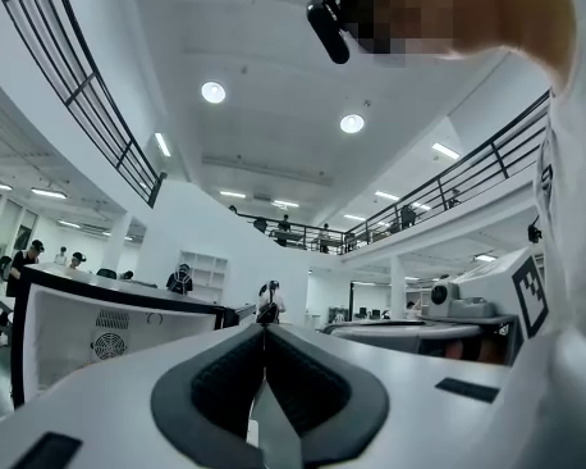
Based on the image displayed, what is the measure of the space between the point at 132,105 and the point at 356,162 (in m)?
5.598

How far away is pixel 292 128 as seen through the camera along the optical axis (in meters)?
4.379

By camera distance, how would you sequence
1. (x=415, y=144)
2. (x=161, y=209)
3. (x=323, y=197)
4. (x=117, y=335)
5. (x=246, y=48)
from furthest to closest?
(x=323, y=197) → (x=415, y=144) → (x=161, y=209) → (x=246, y=48) → (x=117, y=335)

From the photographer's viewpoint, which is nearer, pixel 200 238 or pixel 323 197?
pixel 200 238

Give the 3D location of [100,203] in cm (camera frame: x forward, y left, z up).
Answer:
(274.1, 387.4, 62.5)

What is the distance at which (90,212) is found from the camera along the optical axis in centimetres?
309.3

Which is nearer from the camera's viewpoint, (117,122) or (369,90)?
(117,122)

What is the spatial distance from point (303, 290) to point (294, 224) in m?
2.636

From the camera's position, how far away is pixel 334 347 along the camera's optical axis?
7.9 centimetres

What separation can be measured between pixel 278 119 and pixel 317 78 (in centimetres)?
132.2

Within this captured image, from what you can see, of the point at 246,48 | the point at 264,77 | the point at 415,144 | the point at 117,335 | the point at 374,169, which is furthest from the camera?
the point at 374,169

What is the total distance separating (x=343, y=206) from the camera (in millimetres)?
6627

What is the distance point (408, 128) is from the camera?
400.3 centimetres

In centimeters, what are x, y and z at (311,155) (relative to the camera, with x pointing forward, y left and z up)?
(513.3, -55.0, 216.6)

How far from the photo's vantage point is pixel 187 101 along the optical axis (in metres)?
3.504

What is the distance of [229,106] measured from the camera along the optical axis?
3.785m

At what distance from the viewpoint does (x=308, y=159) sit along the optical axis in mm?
5262

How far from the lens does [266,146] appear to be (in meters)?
4.906

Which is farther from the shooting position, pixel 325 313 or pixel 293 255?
pixel 325 313

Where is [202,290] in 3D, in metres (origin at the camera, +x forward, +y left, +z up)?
(3.541, 1.788, -1.147)

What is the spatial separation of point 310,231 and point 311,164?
2.360 m

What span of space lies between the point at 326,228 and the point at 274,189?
7.486 feet

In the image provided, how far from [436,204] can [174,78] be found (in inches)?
247.46
